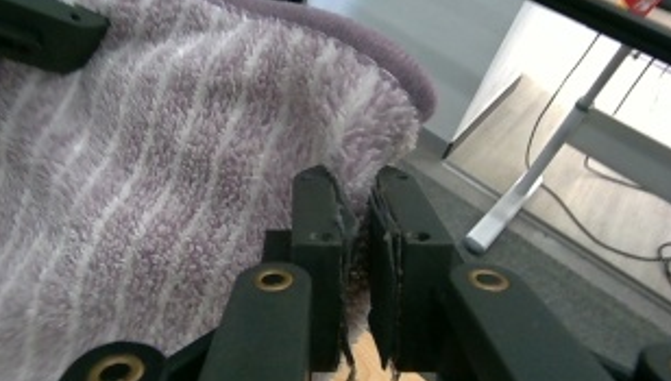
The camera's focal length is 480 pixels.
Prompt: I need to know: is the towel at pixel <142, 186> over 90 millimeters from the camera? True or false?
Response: true

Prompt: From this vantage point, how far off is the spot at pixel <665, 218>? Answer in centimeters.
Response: 179.4

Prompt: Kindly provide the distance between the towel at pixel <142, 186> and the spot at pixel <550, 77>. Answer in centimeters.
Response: 249.7

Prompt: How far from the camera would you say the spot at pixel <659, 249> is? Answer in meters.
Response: 1.665

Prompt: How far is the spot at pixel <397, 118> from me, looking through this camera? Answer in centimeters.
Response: 9.8

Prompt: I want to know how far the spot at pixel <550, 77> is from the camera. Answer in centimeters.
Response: 232.4

